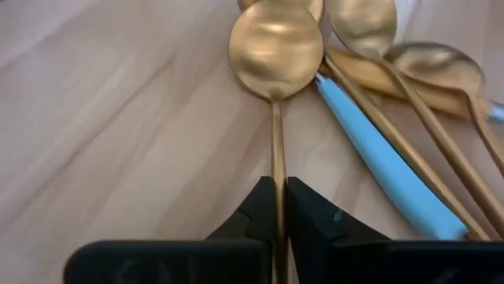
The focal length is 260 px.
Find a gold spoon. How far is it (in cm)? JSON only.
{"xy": [276, 46], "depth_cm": 12.3}
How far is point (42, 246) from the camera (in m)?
0.089
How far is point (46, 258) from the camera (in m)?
0.088
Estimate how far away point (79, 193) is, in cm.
9.8
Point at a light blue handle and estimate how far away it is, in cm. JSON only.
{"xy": [422, 208], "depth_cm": 9.8}
